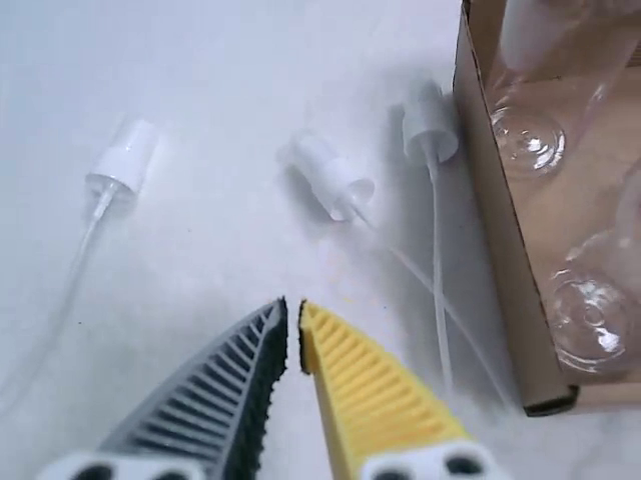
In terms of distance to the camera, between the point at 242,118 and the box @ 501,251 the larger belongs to the point at 242,118.
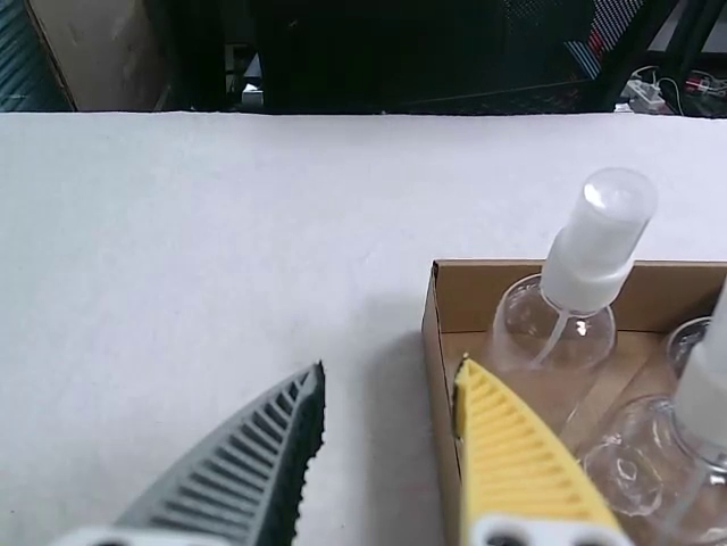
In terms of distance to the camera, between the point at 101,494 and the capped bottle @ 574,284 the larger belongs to the point at 101,494.
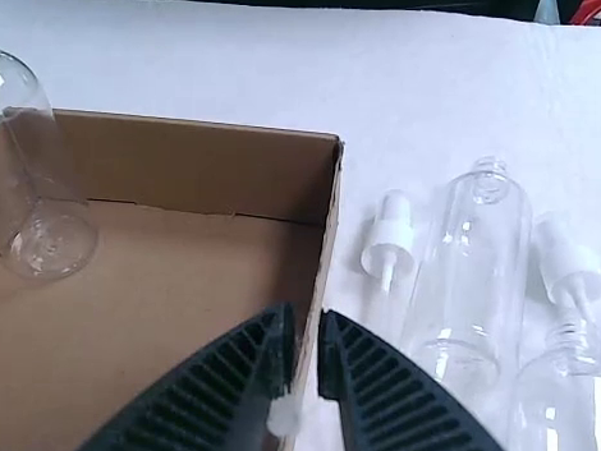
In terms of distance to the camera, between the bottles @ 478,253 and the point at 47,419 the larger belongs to the bottles @ 478,253.
